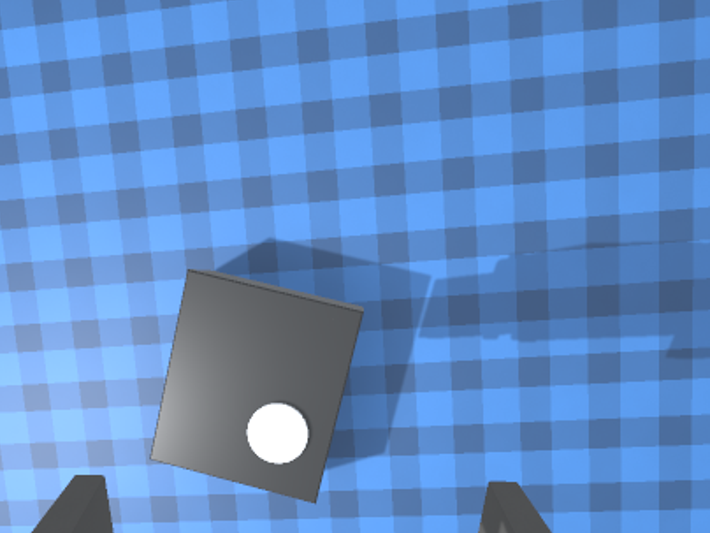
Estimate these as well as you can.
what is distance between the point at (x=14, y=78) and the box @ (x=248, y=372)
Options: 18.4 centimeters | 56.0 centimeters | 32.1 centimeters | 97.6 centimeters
18.4 centimeters
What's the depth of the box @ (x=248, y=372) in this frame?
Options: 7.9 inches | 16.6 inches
7.9 inches
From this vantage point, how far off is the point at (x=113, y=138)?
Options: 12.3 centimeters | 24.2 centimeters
24.2 centimeters
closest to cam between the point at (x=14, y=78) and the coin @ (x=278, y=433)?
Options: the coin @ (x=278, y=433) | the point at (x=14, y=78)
the coin @ (x=278, y=433)
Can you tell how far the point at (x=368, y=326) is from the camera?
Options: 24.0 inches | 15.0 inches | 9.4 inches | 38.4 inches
9.4 inches
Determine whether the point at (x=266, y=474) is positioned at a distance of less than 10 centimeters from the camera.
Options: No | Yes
No
